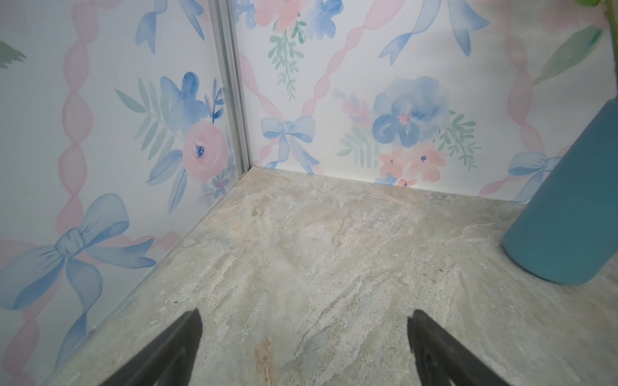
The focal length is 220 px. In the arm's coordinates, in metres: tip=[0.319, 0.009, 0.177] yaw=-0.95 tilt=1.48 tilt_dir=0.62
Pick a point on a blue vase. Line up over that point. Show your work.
Blue vase: at (554, 253)
Where the gripper would land: below the picture
Error right in the picture ≈ 0.342 m
Error up in the picture ≈ 0.151 m
Picture right, in the arm's axes = (cos(yaw), sin(yaw)) = (cos(-0.95), sin(-0.95)) = (0.582, -0.813)
Picture up, in the arm's axes = (-sin(yaw), cos(yaw)) = (0.813, 0.582)
Move = error right × picture right + error up × picture up = 0.342 × (0.582, -0.813) + 0.151 × (0.813, 0.582) = (0.322, -0.190) m
New position = tip + move = (0.319, 0.009) + (0.322, -0.190) = (0.641, -0.181) m
Distance to move = √(0.322² + (-0.190)²) = 0.374 m
Lined up already (within 0.02 m)? 0.374 ≥ 0.02, so no
